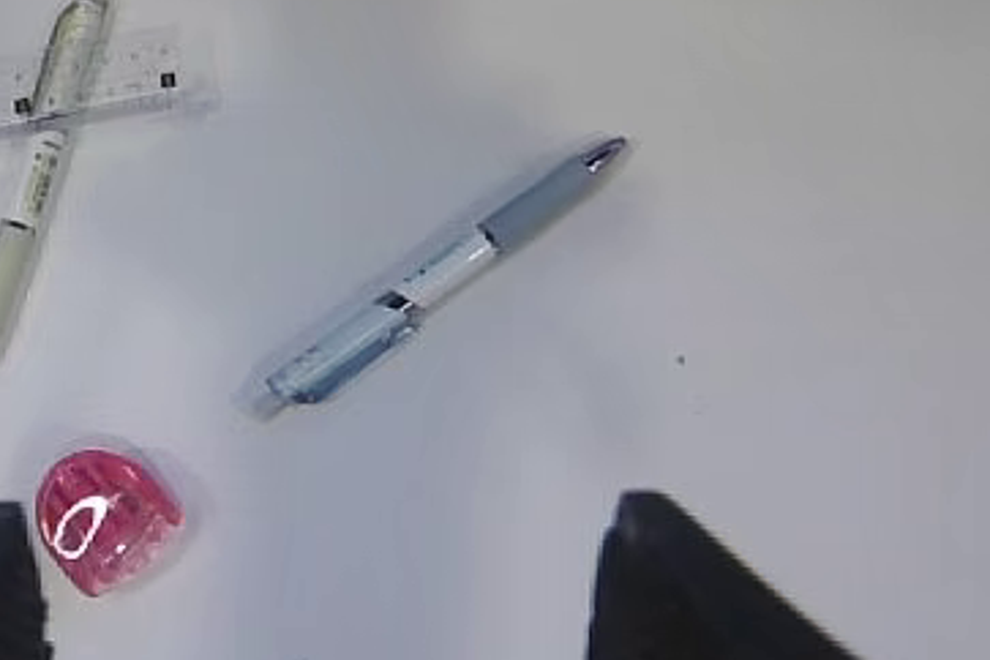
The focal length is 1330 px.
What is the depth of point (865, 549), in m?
0.399
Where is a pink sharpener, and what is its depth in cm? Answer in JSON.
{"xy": [107, 516], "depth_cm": 40.6}
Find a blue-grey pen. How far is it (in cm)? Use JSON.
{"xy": [355, 345], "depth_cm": 42.0}
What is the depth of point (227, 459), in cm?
42.5
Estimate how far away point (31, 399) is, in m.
0.437
